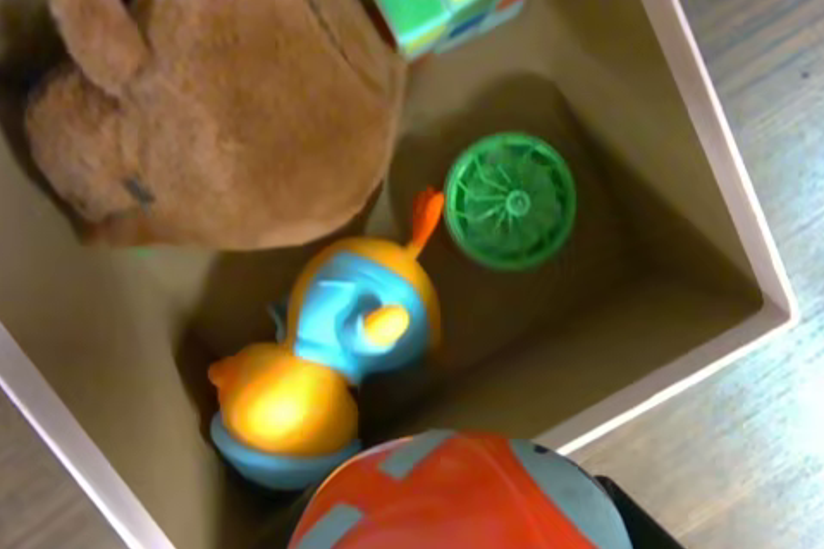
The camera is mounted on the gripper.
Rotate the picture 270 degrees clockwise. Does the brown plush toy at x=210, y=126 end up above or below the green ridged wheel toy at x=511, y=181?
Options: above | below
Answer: below
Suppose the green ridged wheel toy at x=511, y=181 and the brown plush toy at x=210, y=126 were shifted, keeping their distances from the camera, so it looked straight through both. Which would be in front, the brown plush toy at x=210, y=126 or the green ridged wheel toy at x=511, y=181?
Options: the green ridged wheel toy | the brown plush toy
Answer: the brown plush toy
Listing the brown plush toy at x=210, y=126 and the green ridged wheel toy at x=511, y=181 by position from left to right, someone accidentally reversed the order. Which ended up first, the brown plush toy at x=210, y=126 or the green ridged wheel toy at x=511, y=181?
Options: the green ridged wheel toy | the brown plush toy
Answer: the green ridged wheel toy
